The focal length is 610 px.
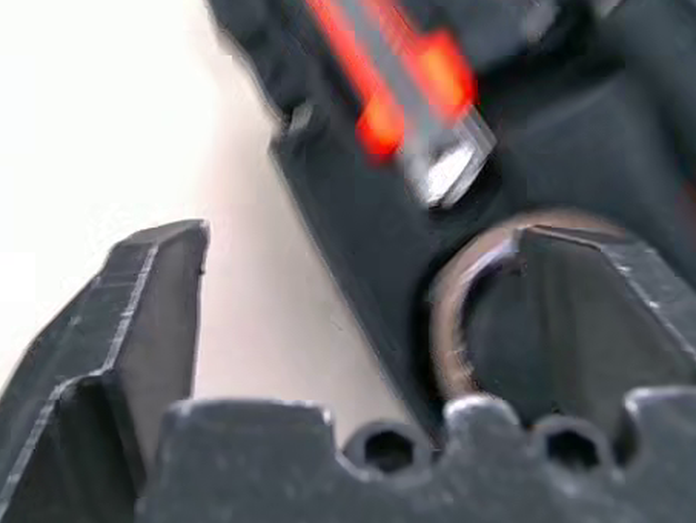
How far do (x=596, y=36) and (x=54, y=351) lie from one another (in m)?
0.14

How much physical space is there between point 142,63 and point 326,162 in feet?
0.30

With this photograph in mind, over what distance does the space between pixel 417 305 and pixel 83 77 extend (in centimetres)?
14.3

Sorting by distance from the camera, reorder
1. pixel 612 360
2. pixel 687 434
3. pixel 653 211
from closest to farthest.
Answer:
pixel 687 434 → pixel 612 360 → pixel 653 211

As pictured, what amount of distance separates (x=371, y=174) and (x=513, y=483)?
0.10 metres

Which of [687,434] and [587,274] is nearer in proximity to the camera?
[687,434]

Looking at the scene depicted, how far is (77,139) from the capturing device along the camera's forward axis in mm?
193

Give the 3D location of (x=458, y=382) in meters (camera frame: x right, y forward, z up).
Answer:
(0.022, 0.125, -0.024)

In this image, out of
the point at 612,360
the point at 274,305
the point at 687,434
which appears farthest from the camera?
the point at 274,305

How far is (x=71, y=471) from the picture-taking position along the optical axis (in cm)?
6.1

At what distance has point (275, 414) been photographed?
0.06 m

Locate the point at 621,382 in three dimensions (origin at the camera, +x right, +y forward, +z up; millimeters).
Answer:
(34, 77, -15)

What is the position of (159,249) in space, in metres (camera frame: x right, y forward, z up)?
(-0.025, 0.080, 0.002)

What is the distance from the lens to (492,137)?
14.2cm

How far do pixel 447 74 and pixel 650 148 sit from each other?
1.89 inches

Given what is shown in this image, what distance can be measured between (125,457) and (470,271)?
0.277 ft

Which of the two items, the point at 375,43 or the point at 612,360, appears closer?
the point at 612,360

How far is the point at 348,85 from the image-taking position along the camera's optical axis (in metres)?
0.15

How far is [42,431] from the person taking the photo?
5.7 centimetres

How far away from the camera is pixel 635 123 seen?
0.13 meters

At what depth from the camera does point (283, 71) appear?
0.515ft

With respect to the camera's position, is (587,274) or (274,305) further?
(274,305)

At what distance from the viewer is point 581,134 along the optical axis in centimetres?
13.6
